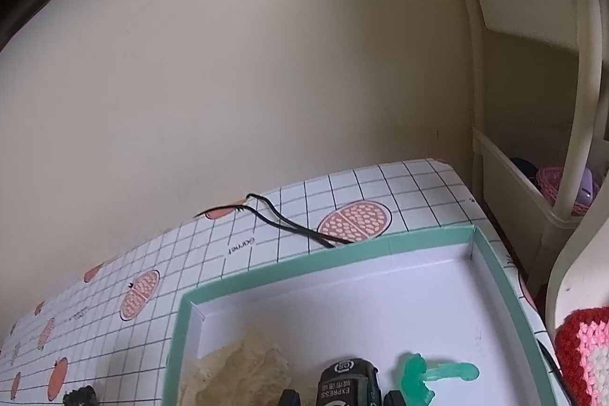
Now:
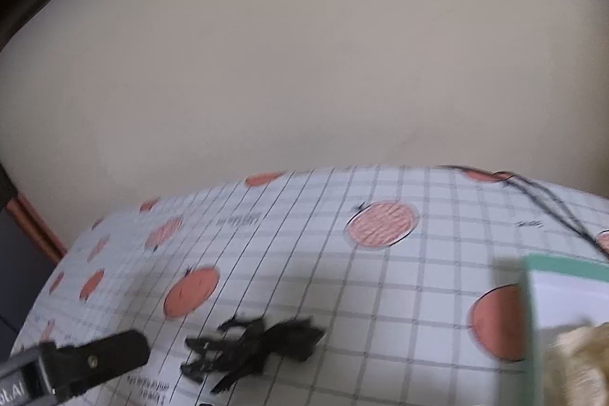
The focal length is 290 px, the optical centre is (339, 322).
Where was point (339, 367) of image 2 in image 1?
out of view
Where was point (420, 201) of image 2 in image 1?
[166, 262]
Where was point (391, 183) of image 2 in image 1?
[154, 252]
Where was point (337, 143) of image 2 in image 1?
[137, 220]
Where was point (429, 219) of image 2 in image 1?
[165, 278]
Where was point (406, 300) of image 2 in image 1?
[137, 355]
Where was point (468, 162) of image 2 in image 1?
[234, 194]
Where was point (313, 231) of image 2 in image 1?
[106, 315]
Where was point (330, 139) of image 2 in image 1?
[131, 219]
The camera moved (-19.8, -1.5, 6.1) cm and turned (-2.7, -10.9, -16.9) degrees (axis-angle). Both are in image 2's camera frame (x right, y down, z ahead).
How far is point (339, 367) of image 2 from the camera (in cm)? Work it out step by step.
Match in image 1: out of view, so can't triangulate
Estimated depth ~ 18.7 cm
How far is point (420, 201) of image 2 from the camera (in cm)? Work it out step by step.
Match in image 1: (166, 262)
Lens distortion: too large to triangulate
Estimated depth ~ 26.2 cm
